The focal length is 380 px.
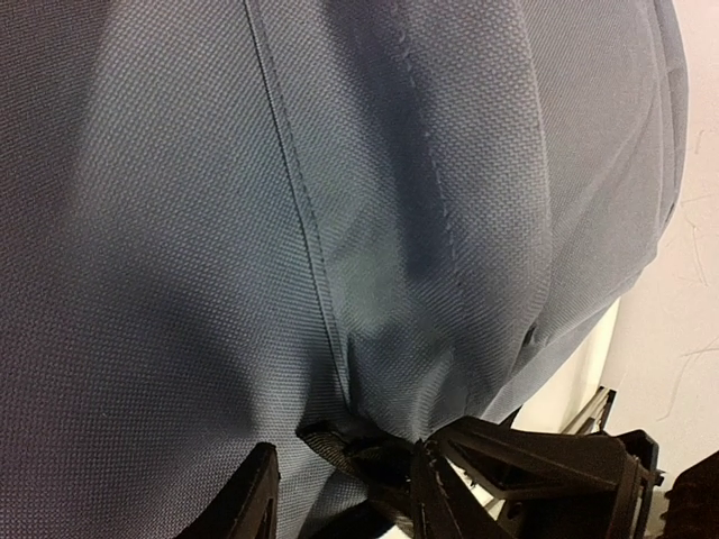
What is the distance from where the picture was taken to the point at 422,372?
0.11 m

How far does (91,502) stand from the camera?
70mm

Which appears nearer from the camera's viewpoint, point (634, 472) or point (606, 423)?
point (634, 472)

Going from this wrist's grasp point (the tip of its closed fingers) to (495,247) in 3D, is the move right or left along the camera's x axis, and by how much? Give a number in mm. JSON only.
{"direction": "right", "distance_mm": 37}

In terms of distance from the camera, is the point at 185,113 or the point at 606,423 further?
the point at 606,423

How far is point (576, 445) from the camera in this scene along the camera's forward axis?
112 millimetres

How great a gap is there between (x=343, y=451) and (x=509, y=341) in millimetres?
62

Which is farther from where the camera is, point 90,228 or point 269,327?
point 269,327

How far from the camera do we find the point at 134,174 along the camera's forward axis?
7.2cm

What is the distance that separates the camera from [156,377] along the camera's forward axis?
0.08 m

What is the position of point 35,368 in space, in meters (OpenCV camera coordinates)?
(-0.069, 0.023, 0.062)

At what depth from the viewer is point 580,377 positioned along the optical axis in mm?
418

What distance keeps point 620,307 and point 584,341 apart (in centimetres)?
21.5

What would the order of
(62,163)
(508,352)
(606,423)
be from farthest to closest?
(606,423)
(508,352)
(62,163)

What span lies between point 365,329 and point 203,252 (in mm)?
53

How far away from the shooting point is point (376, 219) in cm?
10.2

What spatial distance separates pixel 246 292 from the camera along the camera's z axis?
93mm

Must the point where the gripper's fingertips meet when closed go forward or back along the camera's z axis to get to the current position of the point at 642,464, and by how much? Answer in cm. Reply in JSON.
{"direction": "forward", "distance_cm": 2.0}

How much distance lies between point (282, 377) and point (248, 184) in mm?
53

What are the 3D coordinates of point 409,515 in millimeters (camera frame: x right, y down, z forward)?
(19, 81, 103)

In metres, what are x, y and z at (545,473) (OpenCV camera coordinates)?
(0.069, 0.075, 0.109)

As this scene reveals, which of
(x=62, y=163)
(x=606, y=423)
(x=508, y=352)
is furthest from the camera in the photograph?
(x=606, y=423)

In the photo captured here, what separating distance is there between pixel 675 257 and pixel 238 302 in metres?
0.66

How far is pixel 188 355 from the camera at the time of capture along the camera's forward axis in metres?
0.09

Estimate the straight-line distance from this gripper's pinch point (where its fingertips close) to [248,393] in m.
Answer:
0.03

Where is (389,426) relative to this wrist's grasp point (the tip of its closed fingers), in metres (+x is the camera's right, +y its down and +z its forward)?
(0.013, 0.002, 0.024)
